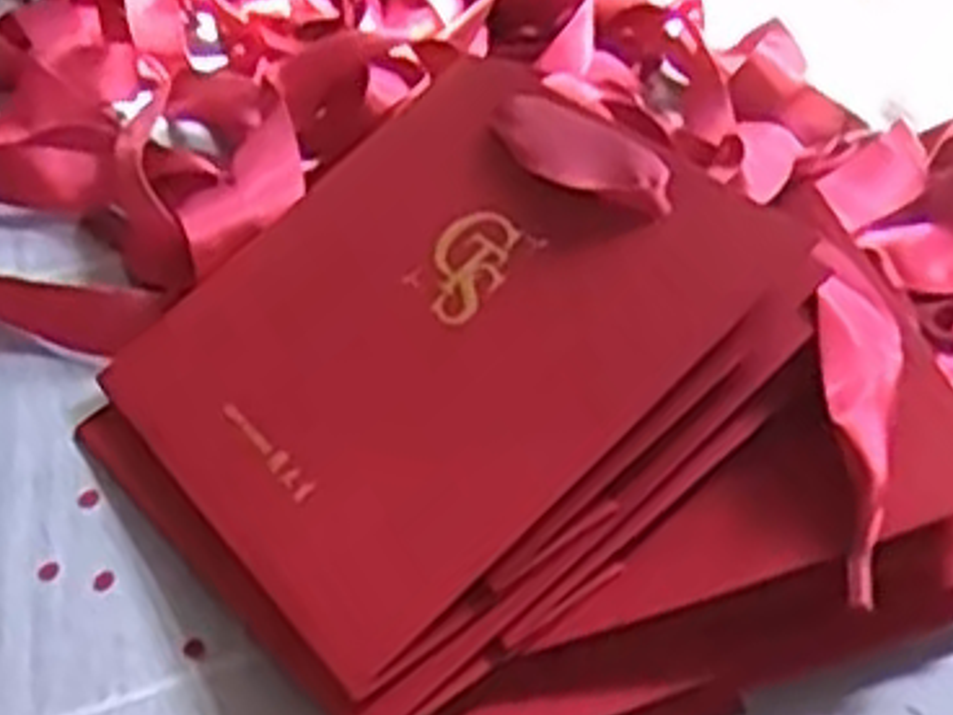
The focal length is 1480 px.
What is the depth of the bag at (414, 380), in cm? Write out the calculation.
Edges: (281, 613), (715, 179)
Actual size ≈ 15.1 cm
Size in pixels = √((715 - 281)² + (613 - 179)²) = 614 px
Distance = focal length × actual size / size in pixels = 1480 × 15.1 / 614 = 36.4 cm
